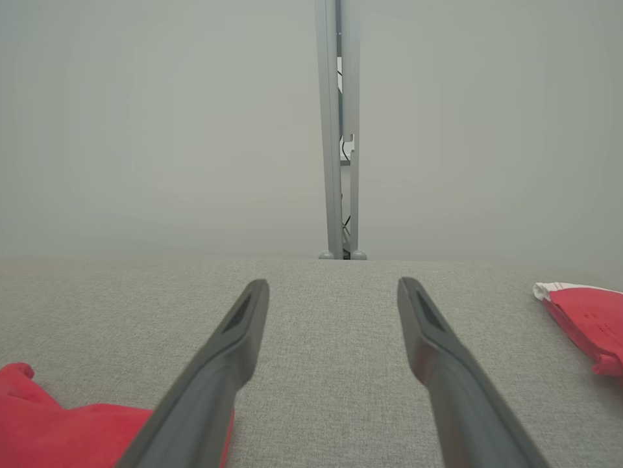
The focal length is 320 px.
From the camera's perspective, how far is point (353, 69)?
602 mm

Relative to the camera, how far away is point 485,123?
582mm

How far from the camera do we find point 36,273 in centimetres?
47.4

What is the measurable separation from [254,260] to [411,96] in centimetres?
42.4

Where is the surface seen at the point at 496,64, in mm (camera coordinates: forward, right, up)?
(540, 327, 300)

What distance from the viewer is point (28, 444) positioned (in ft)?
0.57

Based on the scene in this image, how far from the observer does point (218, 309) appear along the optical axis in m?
0.35

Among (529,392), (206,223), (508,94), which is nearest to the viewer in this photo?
(529,392)

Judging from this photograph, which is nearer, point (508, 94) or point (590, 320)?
point (590, 320)

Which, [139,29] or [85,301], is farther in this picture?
[139,29]

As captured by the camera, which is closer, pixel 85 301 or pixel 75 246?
pixel 85 301

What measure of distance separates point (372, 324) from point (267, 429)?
0.452ft

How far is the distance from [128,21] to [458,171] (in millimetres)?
702

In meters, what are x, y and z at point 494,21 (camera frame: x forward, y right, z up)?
(0.514, 0.311, 0.361)

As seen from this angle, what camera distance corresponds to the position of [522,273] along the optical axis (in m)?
0.39

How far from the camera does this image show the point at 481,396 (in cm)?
6.4

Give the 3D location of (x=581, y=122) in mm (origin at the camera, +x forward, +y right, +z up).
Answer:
(539, 488, 201)

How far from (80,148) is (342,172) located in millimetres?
586

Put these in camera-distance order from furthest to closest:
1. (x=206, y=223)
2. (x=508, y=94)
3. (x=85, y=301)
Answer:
(x=206, y=223) → (x=508, y=94) → (x=85, y=301)

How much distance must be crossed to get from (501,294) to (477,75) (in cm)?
41.8

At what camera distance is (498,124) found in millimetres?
577

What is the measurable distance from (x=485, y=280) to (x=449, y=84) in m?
0.39

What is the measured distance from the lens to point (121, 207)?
30.48 inches
